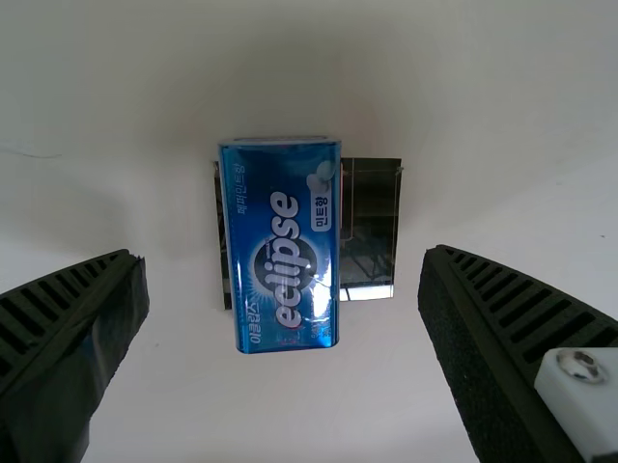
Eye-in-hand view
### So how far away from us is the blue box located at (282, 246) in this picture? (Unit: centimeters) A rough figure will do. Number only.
13

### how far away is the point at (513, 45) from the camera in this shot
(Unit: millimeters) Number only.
136

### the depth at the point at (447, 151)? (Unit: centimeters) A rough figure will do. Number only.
15

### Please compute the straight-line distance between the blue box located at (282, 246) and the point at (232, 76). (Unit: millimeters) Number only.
60

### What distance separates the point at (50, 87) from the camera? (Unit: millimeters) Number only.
122

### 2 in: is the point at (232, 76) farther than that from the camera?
Yes

